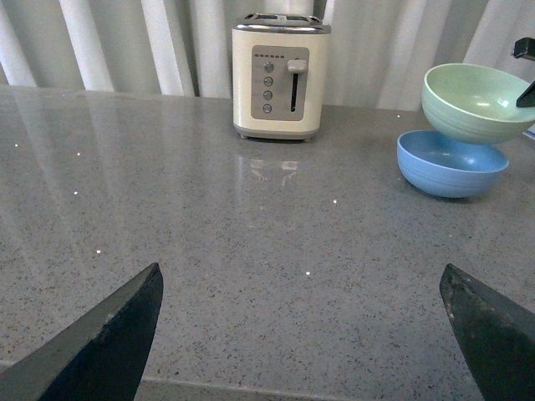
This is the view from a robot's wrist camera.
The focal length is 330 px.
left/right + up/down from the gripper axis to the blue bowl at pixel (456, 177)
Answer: 8.5 inches to the right, 3.9 inches down
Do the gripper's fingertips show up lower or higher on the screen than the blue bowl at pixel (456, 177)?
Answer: lower
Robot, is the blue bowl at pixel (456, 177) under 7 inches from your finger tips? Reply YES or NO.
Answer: NO
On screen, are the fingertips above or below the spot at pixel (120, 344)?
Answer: above
